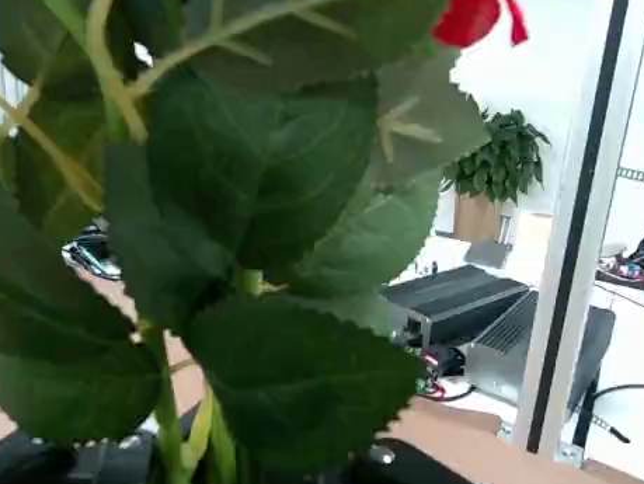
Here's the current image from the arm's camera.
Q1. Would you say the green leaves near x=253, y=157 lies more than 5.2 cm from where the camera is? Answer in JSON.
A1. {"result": true}

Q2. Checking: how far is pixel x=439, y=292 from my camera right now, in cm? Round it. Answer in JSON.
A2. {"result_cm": 81}

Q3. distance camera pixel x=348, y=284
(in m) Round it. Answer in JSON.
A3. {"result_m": 0.09}

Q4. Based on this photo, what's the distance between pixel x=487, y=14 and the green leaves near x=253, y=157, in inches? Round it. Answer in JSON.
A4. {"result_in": 2}

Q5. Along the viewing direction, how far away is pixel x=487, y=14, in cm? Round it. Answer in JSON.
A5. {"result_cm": 9}

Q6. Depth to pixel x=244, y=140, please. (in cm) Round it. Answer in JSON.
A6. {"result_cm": 7}

